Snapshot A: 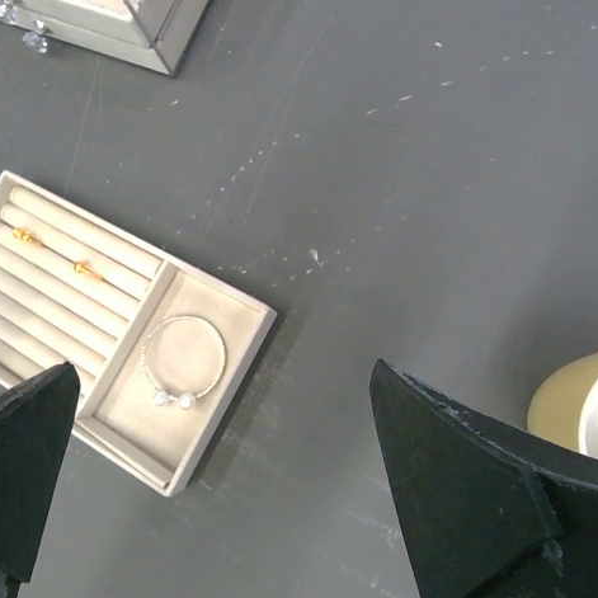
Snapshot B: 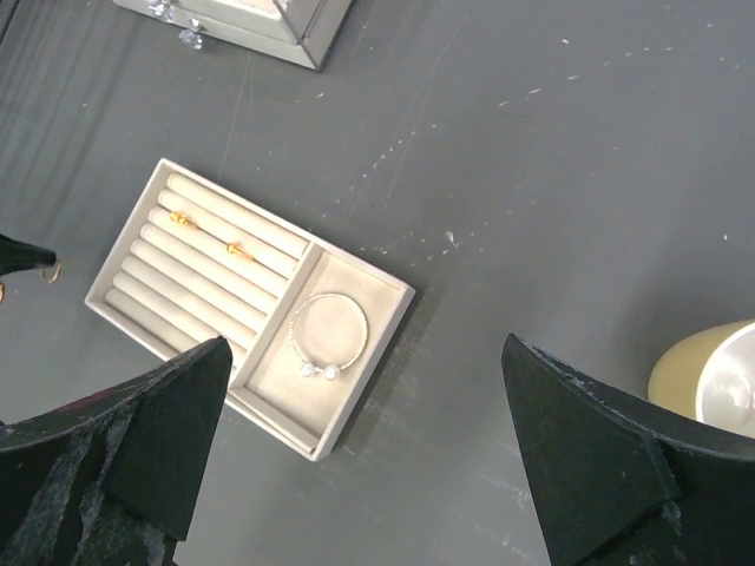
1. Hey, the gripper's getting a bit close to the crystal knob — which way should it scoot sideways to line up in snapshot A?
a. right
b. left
b.
